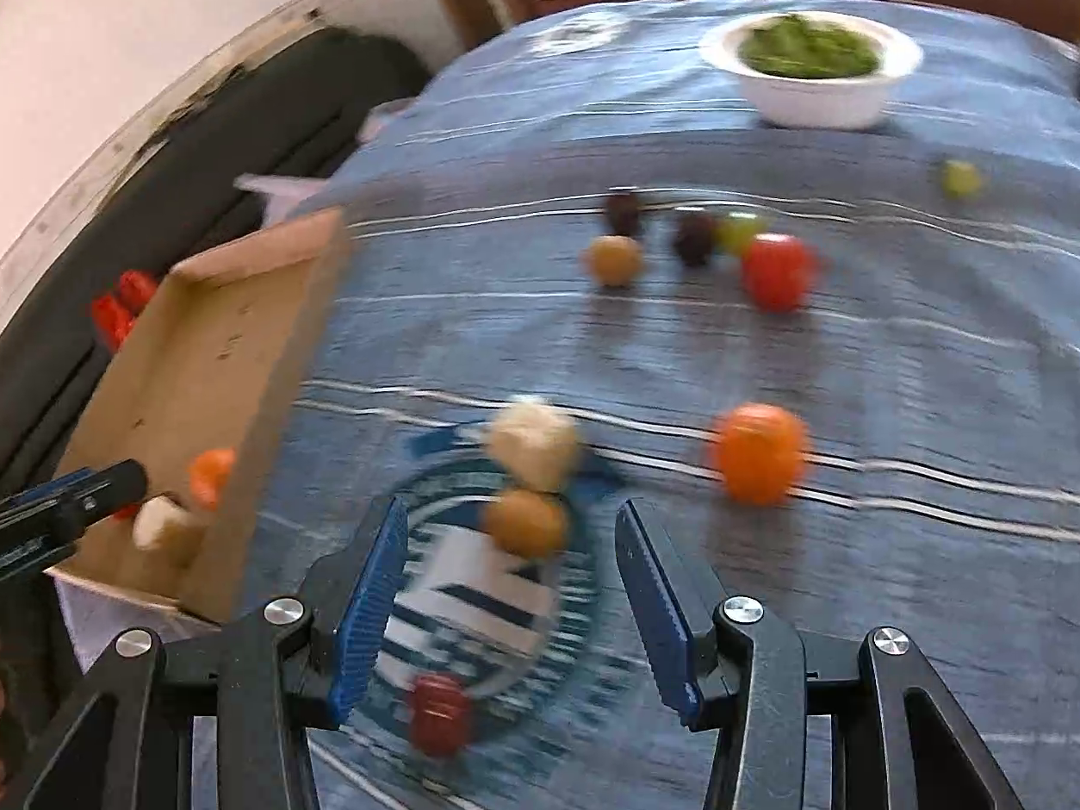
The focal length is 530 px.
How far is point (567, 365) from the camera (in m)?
0.240
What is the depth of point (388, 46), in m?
1.188
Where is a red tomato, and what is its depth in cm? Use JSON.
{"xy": [776, 263], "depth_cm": 19.8}
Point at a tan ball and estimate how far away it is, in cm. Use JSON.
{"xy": [527, 524], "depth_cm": 17.7}
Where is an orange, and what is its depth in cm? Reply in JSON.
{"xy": [757, 442], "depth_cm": 15.1}
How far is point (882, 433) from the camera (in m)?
0.158
